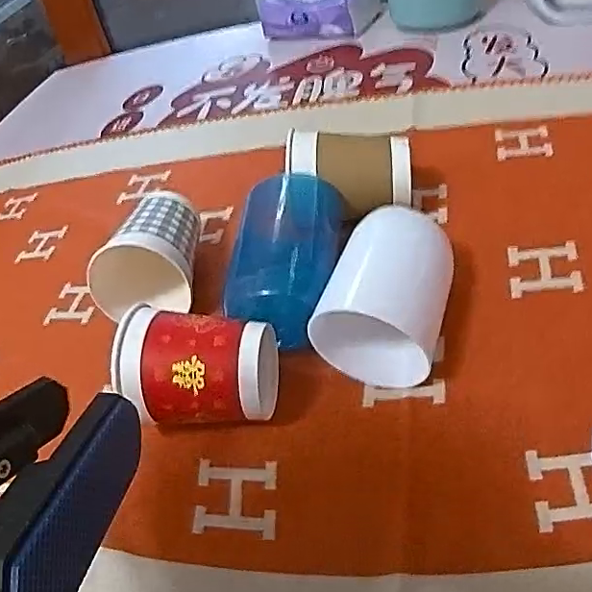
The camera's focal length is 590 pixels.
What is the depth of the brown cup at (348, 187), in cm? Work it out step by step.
Real size: about 6.0 cm
Edge pixels: (348, 135), (348, 220)
Size in pixels = 220 - 135 = 85 px
Depth = focal length * real size / size in pixels = 590 * 6.0 / 85 = 41.6 cm
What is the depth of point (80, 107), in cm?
74.8
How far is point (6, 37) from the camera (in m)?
0.996
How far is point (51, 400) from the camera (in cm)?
15.1
